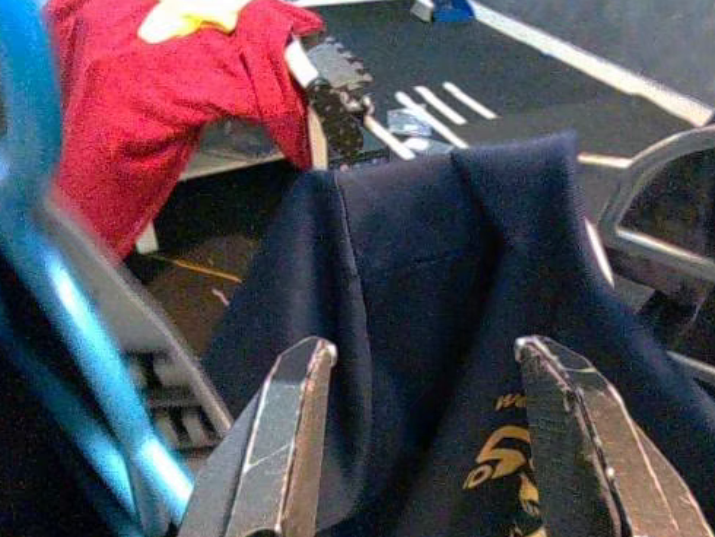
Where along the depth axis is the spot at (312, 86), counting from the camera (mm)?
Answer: It's roughly 1059 mm from the lens.
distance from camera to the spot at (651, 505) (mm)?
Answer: About 68 mm from the camera.
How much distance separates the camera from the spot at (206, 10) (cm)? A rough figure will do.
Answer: 117 cm, roughly.
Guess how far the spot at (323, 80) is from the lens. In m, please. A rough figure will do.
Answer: That's 1.05 m.
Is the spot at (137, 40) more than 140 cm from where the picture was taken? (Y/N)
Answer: N
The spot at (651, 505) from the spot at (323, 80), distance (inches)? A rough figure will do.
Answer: I get 41 in.
